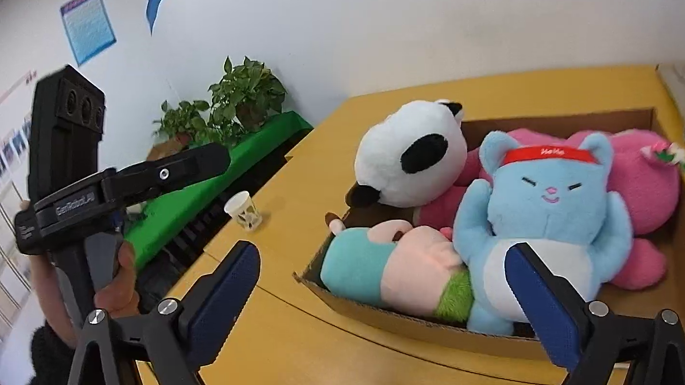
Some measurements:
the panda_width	12.9cm.
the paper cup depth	55.4cm.
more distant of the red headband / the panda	The panda.
